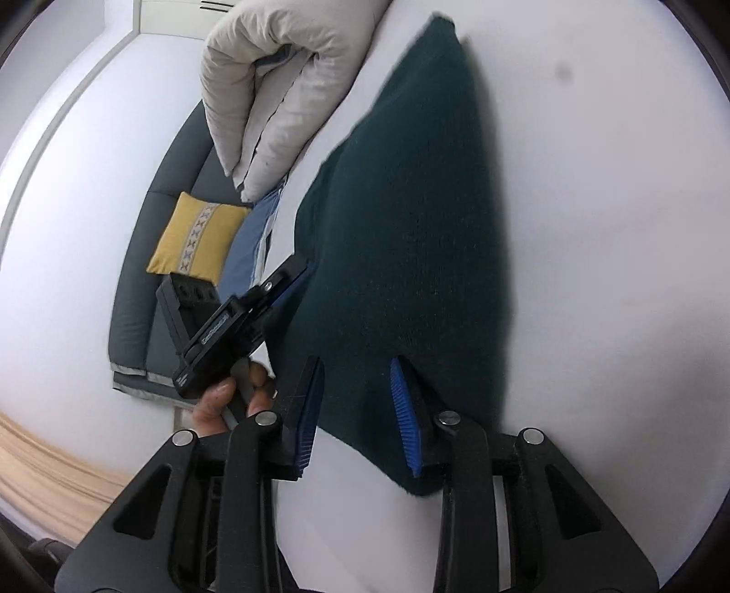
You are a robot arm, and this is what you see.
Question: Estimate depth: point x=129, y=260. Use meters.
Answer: I'd estimate 1.108 m.

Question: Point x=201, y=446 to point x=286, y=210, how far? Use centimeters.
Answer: They're about 59.1 cm apart.

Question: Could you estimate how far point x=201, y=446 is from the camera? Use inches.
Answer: Its depth is about 2.4 in.

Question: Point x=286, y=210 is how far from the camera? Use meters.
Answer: Approximately 0.593 m.

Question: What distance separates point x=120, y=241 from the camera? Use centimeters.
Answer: I'd estimate 123.5 cm.

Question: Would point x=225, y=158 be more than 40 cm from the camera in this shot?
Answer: Yes

